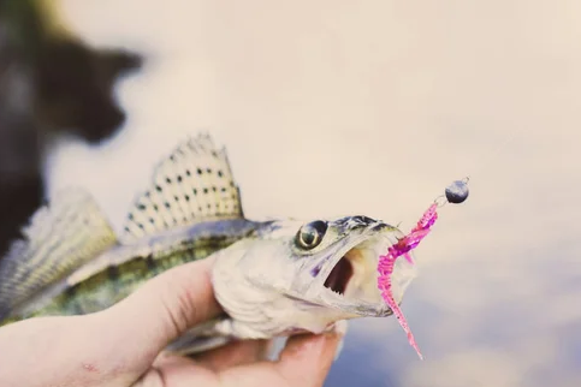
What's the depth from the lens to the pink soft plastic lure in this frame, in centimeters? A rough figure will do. 33 centimeters
